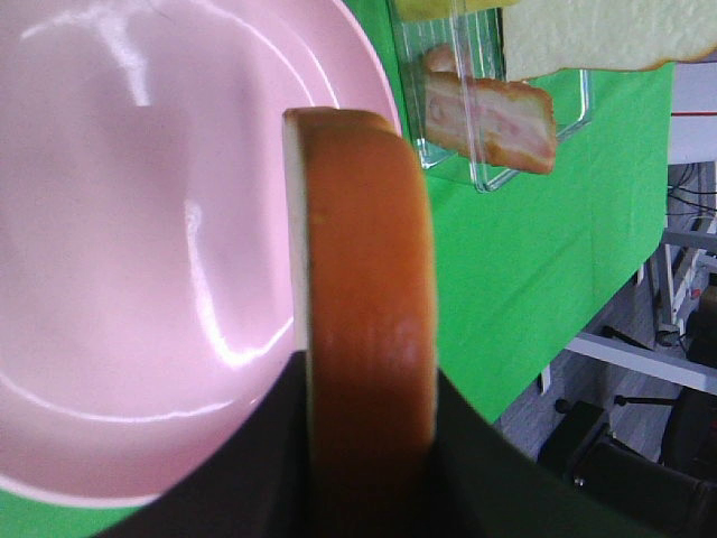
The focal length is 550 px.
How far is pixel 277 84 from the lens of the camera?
24.3 centimetres

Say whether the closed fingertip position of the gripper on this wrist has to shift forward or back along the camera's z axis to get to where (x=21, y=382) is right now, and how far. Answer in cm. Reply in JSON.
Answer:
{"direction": "forward", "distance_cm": 6.5}

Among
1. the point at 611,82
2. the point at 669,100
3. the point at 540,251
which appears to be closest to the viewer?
the point at 540,251

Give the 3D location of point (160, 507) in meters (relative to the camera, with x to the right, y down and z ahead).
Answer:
(-0.023, 0.031, 0.065)

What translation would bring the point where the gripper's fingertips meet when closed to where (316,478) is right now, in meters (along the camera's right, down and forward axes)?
(-0.005, 0.000, -0.045)

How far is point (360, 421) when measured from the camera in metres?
0.07

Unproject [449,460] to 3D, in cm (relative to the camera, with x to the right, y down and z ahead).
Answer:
(1.3, 3.0, 7.8)

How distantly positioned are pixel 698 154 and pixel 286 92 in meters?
1.63

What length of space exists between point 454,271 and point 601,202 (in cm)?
22.9

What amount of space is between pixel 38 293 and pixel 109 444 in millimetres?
61

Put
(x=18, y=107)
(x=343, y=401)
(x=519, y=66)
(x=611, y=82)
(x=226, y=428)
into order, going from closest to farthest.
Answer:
1. (x=343, y=401)
2. (x=18, y=107)
3. (x=226, y=428)
4. (x=519, y=66)
5. (x=611, y=82)

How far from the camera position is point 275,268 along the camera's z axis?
260 millimetres

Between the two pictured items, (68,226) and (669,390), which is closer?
(68,226)

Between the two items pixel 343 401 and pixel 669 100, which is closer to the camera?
pixel 343 401

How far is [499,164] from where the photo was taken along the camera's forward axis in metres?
0.28

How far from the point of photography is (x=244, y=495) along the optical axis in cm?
6.8

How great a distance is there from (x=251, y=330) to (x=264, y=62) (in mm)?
119

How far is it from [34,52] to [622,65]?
0.985ft

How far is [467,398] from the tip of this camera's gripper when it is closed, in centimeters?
31.2

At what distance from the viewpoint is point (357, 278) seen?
74mm

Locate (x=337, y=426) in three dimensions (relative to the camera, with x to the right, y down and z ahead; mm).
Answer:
(-2, 24, 74)

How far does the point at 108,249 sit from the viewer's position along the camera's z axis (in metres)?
0.21

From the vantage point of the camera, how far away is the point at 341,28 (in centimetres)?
23.6

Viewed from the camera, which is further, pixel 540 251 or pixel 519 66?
pixel 540 251

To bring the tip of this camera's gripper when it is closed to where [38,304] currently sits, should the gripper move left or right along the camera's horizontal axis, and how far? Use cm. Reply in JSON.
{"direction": "left", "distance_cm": 10.8}

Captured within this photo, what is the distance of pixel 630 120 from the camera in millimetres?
539

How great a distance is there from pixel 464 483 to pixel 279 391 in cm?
3.8
